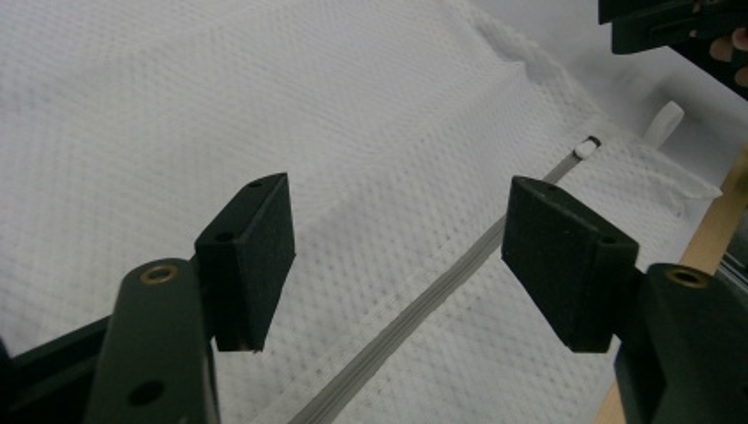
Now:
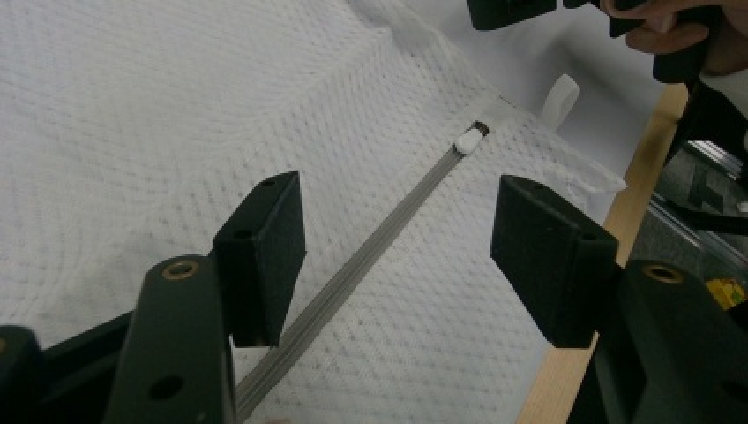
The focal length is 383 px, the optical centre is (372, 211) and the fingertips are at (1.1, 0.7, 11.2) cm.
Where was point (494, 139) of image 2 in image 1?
[605, 150]
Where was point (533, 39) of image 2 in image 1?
[642, 82]
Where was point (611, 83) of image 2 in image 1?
[708, 121]
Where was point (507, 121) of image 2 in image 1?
[615, 137]
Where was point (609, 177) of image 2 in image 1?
[706, 186]
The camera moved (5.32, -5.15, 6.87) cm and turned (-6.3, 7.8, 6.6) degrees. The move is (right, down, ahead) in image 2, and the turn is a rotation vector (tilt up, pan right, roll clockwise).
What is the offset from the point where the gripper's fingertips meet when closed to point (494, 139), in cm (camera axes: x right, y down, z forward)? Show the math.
Match in image 1: (605, 150)
Lens distortion: small
With the camera's turn undone = (605, 150) rotated by (6.3, -7.8, -6.6) degrees = (533, 89)
Disparity in y = 89 - 139 = -50 px
Pixels from centre = 89 - 211 = -122 px
Depth = (focal length * move down - pixels from centre * move ahead) / disparity = (383 * (-5.15) - (-122) * 6.87) / (-50) = (-1972.45 - (-838.14)) / (-50) = -1134.31 / (-50) = 22.7 cm
Right of the camera = (x - centre x) * depth / focal length = (494 - 372) * 22.7 / 383 = 7.2 cm
Down from the camera = (y - centre y) * depth / focal length = (139 - 211) * 22.7 / 383 = -4.3 cm
Offset = (right, down, depth) - fingertips = (7.2, -4.3, 22.7) - (1.1, 0.7, 11.2) = (6.1, -5.0, 11.5) cm
Between the fingers? no
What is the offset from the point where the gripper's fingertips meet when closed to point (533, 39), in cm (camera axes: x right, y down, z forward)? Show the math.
Match in image 1: (642, 82)
Lens distortion: small, but the point shifts too little to triangulate reliably
Depth ≈ 28.9 cm
Right of the camera ≈ 12.3 cm
Down from the camera ≈ -13.1 cm
Offset = (right, down, depth) - fingertips = (12.3, -13.1, 28.9) - (1.1, 0.7, 11.2) = (11.2, -13.8, 17.7) cm
Between the fingers? no
